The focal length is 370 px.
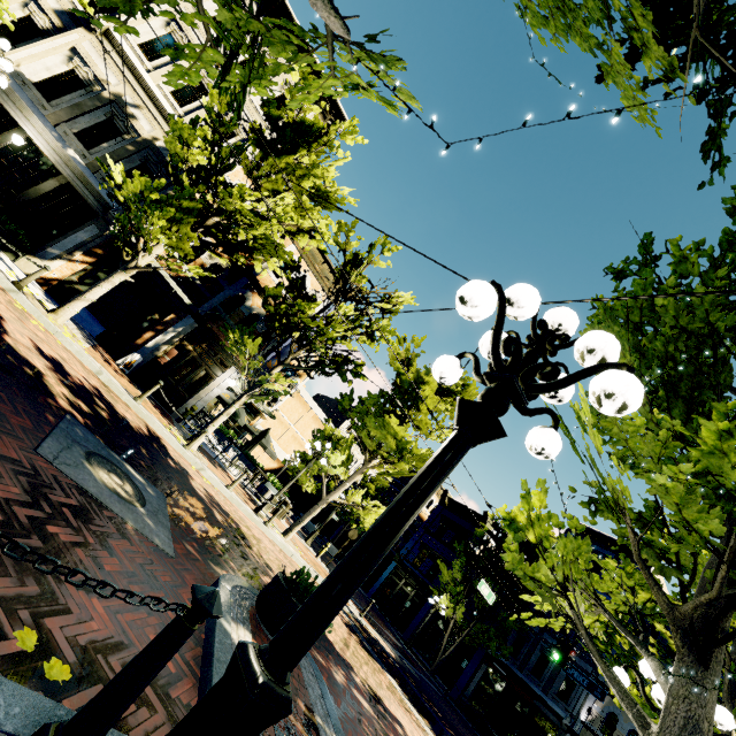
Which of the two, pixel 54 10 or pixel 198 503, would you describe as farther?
pixel 54 10

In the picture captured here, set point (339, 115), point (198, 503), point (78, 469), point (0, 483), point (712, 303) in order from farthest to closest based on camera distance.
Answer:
1. point (339, 115)
2. point (198, 503)
3. point (78, 469)
4. point (712, 303)
5. point (0, 483)

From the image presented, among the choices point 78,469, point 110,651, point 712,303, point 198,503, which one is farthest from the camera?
point 198,503

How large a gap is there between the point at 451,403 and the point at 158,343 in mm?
12386

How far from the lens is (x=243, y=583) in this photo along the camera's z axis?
5711mm

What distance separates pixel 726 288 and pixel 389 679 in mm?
12350

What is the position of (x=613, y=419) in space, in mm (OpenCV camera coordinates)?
(2596, 541, 3891)

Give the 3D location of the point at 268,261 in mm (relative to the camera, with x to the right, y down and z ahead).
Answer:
(-3525, -3769, 13039)

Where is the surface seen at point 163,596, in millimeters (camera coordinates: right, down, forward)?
(-2113, 2363, 3809)

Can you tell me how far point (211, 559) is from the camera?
592 cm

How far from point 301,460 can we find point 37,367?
2660 centimetres

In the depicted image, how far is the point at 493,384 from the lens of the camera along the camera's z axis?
2.41m

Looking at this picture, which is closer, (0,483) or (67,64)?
(0,483)

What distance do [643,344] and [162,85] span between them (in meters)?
17.6

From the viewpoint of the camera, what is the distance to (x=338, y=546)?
3825 cm

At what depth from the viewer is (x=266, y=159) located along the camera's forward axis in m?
11.4

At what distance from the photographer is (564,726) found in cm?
1919

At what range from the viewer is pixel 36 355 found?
21.8 ft

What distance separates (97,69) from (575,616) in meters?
19.3

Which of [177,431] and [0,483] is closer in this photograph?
[0,483]

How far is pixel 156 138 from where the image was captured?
13.7 meters

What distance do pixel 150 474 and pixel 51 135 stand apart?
12555mm

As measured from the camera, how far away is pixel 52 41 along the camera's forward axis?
11969 mm
